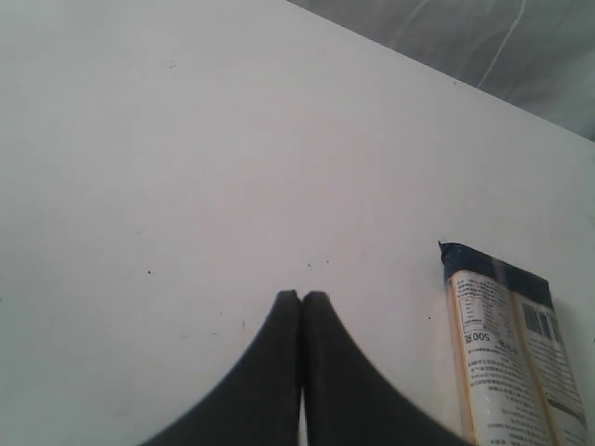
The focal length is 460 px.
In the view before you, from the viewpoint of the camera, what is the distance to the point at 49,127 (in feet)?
1.11

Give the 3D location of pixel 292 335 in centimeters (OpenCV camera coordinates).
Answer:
(-0.1, 2.7, 9.2)

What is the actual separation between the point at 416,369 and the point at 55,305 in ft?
0.69

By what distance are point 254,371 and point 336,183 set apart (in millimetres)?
322

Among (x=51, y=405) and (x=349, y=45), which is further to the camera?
(x=349, y=45)

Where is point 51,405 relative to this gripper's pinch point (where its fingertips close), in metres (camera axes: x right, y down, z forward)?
(-0.113, 0.061, 0.090)

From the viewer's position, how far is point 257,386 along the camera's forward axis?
75 millimetres

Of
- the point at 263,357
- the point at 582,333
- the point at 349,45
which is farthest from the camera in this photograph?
the point at 349,45

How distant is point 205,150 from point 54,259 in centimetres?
14.8

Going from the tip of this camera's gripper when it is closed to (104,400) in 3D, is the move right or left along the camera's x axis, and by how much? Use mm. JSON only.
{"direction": "left", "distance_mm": 92}

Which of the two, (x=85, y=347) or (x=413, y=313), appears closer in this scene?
(x=85, y=347)

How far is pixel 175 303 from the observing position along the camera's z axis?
265 mm

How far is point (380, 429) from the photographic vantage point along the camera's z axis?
0.06 m

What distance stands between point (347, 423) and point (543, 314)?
317 millimetres

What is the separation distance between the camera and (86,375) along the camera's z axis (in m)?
0.22

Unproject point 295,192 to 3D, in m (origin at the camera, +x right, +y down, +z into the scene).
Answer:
(-0.001, -0.008, 0.369)

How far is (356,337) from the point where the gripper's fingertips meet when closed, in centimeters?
17.8

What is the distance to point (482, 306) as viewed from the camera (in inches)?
11.84

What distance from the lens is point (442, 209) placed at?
41.5 cm

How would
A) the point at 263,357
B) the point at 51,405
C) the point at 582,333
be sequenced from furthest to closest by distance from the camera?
the point at 582,333, the point at 51,405, the point at 263,357

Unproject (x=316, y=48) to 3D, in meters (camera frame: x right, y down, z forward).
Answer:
(0.027, -0.198, 0.590)

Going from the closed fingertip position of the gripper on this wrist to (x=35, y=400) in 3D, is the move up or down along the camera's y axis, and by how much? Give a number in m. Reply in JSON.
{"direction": "down", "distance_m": 0.058}

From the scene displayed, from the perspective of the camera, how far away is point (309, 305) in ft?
0.35

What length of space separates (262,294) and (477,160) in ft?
1.06

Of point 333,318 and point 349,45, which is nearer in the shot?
point 333,318

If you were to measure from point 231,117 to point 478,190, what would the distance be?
252 millimetres

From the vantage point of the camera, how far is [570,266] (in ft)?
1.35
